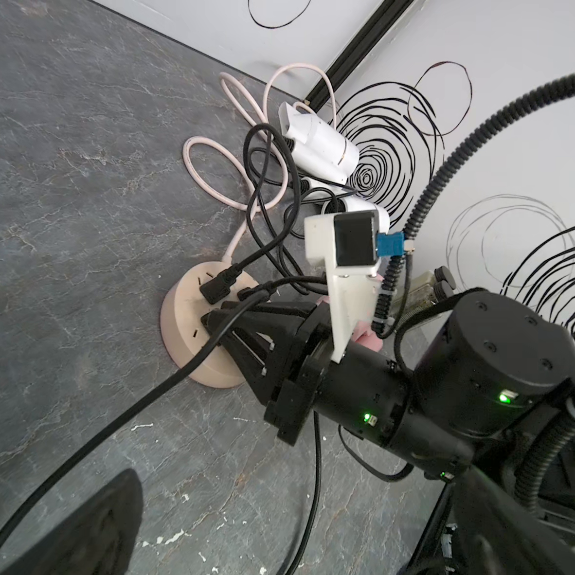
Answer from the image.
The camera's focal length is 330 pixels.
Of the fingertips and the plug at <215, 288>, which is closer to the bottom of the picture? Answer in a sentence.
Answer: The fingertips are nearer the bottom of the picture than the plug at <215, 288>.
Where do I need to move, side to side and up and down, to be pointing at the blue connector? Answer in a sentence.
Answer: That's 0.056m to the right and 0.022m up.
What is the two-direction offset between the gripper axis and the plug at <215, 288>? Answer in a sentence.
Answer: The gripper should go 0.074m to the left and 0.036m down.
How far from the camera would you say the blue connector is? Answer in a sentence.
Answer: It's about 0.206m away.
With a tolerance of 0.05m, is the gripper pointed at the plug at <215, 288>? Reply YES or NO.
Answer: NO.
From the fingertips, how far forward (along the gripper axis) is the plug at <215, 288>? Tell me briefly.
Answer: 0.194m forward.
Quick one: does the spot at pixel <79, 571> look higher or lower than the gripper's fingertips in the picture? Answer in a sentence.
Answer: In the picture, the spot at pixel <79, 571> appears lower than the gripper's fingertips.
